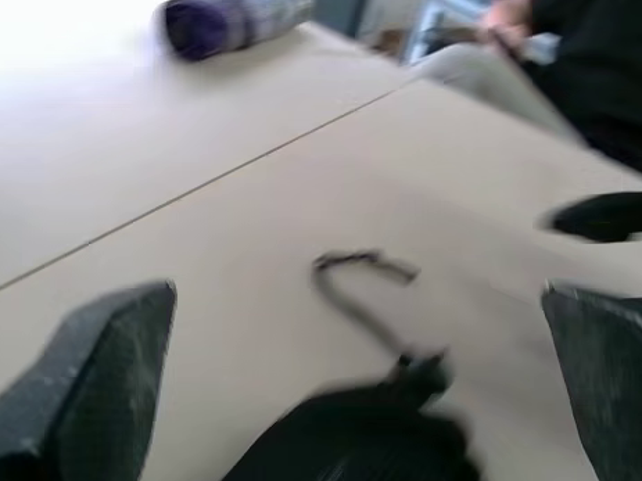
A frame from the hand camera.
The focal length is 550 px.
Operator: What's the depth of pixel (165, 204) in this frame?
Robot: approx. 11.4 inches
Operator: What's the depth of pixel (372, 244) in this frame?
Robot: approx. 11.8 inches
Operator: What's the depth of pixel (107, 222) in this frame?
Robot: approx. 10.5 inches
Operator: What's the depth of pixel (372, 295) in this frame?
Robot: approx. 10.4 inches
